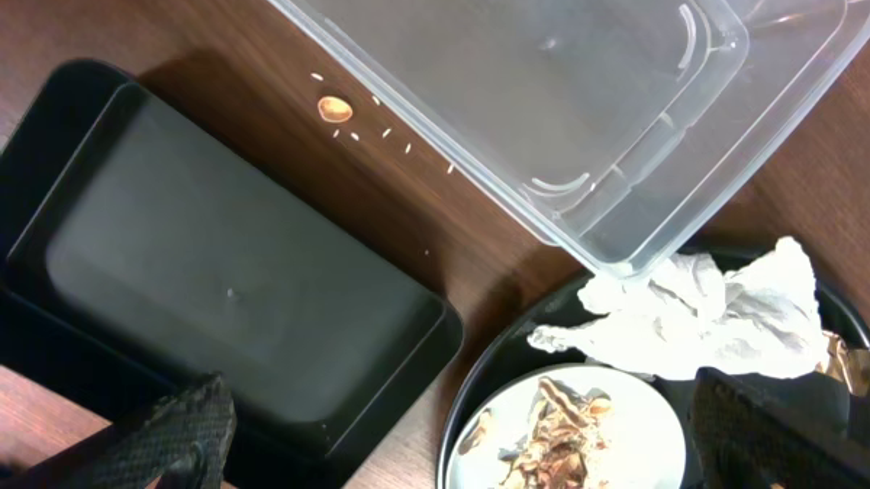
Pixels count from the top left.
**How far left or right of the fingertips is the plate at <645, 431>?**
right 14.0 cm

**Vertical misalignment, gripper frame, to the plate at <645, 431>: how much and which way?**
down 22.9 cm

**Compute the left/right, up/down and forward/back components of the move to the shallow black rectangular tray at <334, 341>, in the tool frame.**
left 9.4 cm / down 14.7 cm / forward 19.4 cm

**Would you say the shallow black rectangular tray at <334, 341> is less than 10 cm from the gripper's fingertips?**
nope

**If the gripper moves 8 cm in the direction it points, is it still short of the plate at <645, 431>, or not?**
yep

